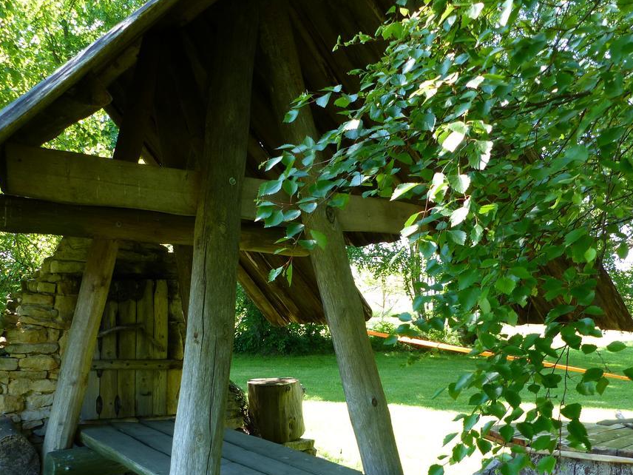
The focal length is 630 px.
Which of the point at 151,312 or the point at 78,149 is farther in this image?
the point at 78,149

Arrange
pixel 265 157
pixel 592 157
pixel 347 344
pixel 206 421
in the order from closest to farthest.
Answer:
pixel 592 157 < pixel 206 421 < pixel 347 344 < pixel 265 157

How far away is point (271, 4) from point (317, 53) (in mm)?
674

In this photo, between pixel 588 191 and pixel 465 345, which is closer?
pixel 588 191

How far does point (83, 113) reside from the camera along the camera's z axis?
3.16m

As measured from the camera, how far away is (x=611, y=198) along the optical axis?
2.12 m

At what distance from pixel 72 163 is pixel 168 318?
2.69 metres

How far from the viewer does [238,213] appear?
11.0 feet

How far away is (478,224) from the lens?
64.0 inches

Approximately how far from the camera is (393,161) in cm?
190

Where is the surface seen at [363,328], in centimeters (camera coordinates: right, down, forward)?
(26, 52, 355)

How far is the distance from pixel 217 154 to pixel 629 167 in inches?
88.8

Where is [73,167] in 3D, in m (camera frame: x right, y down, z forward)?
(-1.24, -0.35, 3.17)

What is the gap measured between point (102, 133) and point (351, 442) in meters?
5.26

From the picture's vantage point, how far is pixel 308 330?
17338mm

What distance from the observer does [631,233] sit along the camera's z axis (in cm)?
245

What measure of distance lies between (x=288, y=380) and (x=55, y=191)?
11.8ft

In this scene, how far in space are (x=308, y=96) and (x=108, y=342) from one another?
385 cm

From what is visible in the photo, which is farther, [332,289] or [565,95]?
[332,289]

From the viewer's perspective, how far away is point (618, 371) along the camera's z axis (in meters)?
13.7

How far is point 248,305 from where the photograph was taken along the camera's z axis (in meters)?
17.0

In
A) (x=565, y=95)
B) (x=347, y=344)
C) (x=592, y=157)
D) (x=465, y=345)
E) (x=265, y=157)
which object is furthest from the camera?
(x=465, y=345)

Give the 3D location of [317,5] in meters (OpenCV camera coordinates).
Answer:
(0.00, -1.52, 4.24)
